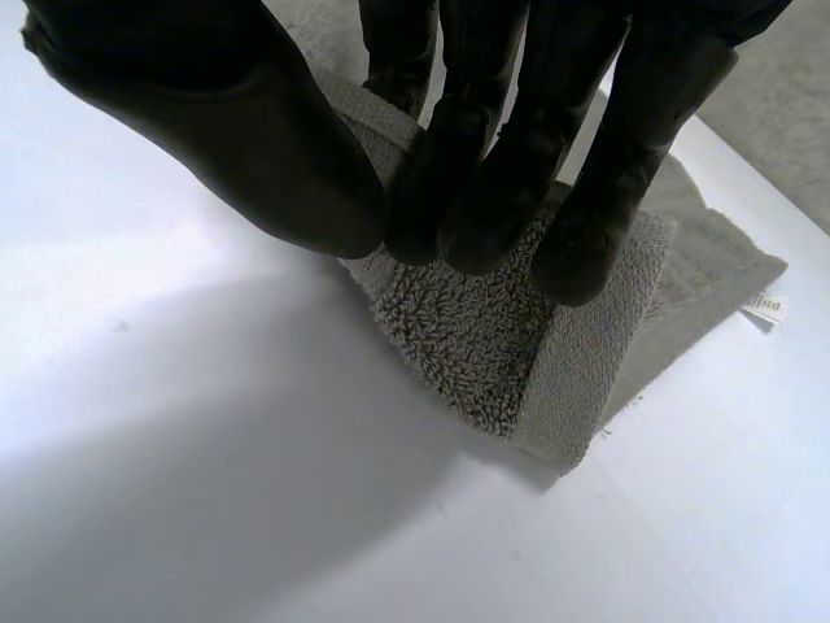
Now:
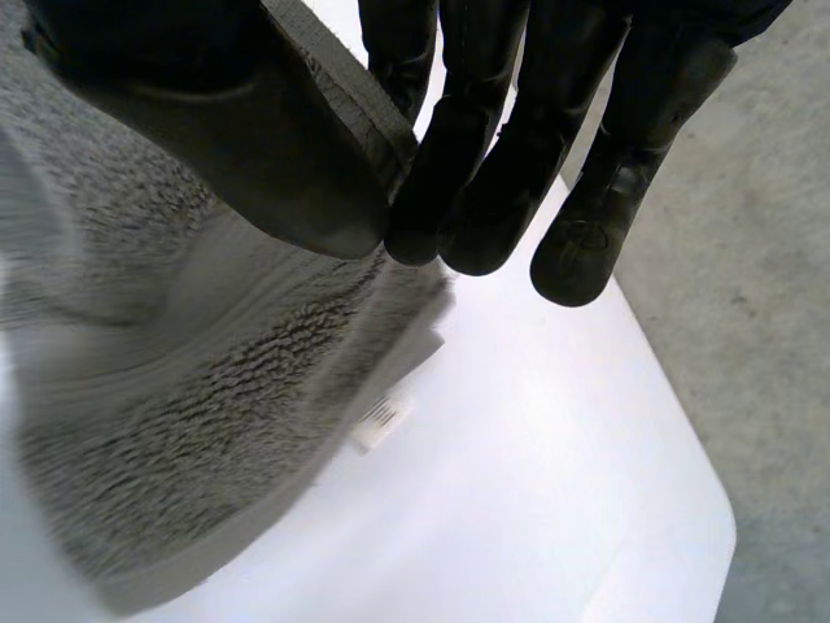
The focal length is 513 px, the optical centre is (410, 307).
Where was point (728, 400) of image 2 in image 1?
out of view
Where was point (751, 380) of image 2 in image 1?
out of view
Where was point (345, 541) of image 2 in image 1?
out of view
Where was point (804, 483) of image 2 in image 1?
out of view
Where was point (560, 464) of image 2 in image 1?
out of view
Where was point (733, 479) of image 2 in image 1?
out of view
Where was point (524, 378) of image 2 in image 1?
out of view
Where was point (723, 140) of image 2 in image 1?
out of view
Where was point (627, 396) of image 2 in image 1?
out of view
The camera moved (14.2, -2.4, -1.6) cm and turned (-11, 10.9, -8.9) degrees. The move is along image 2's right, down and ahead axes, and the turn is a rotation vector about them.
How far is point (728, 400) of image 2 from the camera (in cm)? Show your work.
Same point in image 1: out of view, so can't triangulate
Estimated depth ≈ 56.4 cm
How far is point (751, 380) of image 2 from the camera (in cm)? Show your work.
Same point in image 1: out of view, so can't triangulate
Estimated depth ≈ 54.5 cm
